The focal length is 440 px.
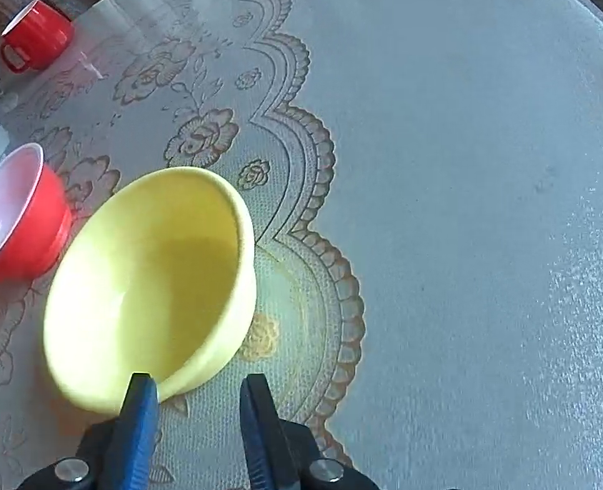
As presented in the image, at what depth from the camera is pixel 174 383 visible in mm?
144

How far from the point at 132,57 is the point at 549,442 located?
45.2cm

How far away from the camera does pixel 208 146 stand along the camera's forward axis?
0.881 feet

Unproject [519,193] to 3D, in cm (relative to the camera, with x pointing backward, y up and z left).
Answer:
(-17.5, 2.3, -9.6)

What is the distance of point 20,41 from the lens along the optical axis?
48.7 cm

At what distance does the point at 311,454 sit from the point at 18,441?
22.5cm

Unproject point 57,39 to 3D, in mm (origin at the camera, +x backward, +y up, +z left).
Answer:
(-514, 307, 332)

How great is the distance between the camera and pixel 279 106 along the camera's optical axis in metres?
0.260

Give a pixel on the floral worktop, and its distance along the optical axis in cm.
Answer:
(526, 171), 17.7 cm

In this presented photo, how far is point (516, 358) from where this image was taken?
14.4 cm

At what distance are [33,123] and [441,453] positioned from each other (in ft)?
1.711

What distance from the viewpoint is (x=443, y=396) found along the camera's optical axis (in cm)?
14.9

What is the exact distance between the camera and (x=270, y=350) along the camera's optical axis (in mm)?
184

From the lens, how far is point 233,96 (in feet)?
0.938

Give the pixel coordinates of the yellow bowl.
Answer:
[156, 286]

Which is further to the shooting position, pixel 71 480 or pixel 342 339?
pixel 342 339

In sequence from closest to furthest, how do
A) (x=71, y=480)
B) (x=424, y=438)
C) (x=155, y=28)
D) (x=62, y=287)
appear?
1. (x=71, y=480)
2. (x=424, y=438)
3. (x=62, y=287)
4. (x=155, y=28)

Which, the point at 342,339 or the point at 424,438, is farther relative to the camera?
the point at 342,339

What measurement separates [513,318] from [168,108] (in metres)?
0.275
